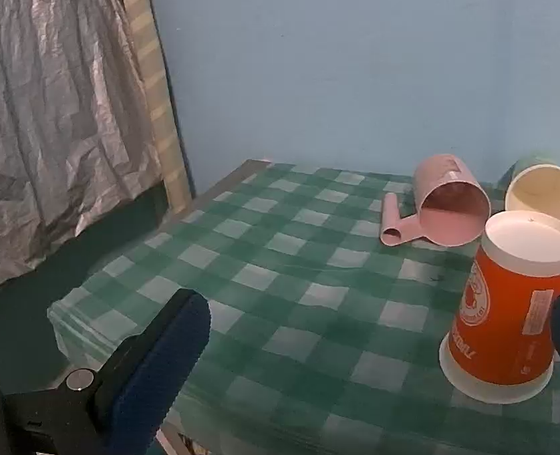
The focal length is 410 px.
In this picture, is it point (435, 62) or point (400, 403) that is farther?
point (435, 62)

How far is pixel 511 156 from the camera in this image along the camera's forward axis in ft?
1.596

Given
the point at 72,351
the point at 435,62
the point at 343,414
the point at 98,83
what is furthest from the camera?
the point at 98,83

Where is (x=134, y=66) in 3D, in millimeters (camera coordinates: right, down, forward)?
(-243, -242, 592)

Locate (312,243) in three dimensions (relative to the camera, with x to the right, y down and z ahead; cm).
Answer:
(3.4, 1.7, 42.9)

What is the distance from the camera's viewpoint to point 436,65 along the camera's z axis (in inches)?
18.59

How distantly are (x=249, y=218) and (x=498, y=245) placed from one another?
0.321 meters

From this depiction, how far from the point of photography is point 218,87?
0.624 meters

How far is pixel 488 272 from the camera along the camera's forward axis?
0.690 feet

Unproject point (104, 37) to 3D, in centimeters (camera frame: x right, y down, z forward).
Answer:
(-29.4, -28.0, 56.1)

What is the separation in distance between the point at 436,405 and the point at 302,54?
0.477m

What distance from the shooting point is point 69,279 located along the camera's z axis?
0.631 meters

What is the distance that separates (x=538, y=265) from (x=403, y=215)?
0.281 metres

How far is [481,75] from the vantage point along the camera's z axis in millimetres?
453

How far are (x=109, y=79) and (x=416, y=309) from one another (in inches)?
21.66

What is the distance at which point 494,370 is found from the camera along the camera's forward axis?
225mm

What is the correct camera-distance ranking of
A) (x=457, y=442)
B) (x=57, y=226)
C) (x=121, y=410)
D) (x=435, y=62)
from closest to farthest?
(x=121, y=410) → (x=457, y=442) → (x=435, y=62) → (x=57, y=226)

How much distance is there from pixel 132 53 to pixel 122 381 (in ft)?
2.043

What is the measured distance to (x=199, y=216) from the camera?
1.636 feet

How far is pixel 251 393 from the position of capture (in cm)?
26.9

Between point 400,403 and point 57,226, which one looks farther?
point 57,226

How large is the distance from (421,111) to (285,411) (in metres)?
0.422

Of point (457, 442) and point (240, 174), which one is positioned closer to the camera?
point (457, 442)
